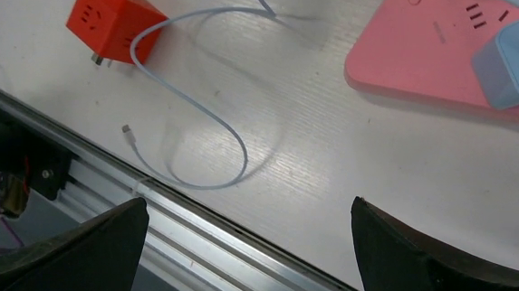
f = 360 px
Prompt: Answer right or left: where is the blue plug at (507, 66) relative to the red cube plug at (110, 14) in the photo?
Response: Right

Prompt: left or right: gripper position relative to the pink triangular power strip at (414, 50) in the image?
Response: Left

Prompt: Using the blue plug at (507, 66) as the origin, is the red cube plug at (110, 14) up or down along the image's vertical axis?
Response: Up

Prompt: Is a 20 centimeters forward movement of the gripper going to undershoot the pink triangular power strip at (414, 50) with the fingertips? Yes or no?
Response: No

